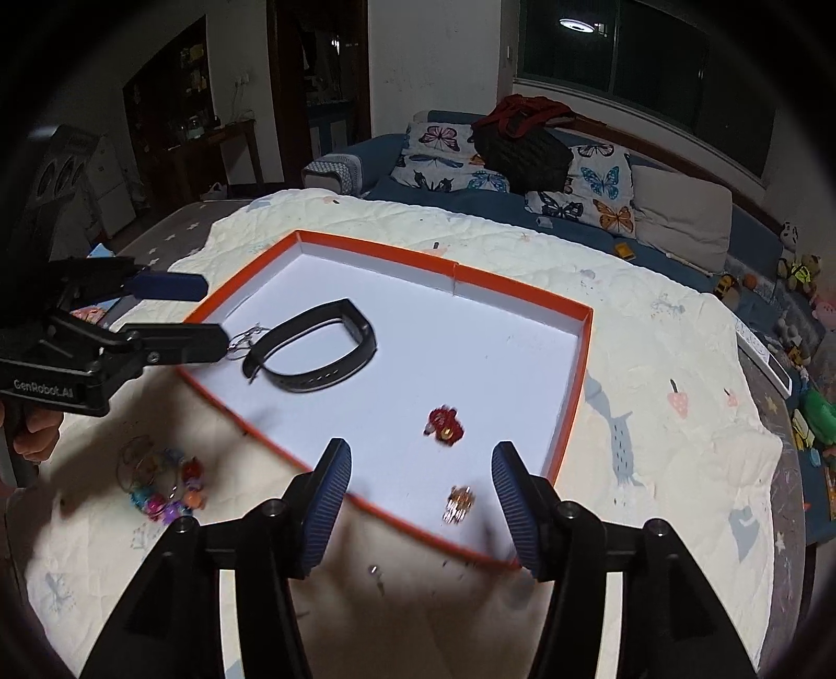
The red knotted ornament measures 23 mm across.
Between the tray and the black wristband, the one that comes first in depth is the tray.
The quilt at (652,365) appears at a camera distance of 222 mm.
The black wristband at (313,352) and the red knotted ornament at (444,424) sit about 114 mm from each other.
